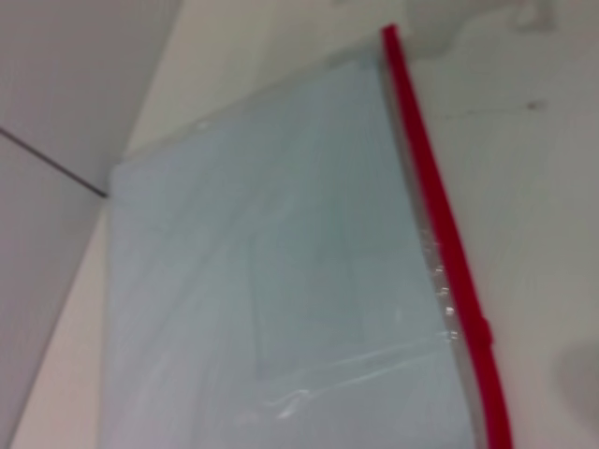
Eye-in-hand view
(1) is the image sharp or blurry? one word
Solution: blurry
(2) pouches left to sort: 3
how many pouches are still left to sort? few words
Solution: 3 pouches left
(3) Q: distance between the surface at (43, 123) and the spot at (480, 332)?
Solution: 30.5 cm
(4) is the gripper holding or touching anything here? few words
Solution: nothing visible, no gripper in view
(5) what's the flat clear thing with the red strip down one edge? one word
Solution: pouch
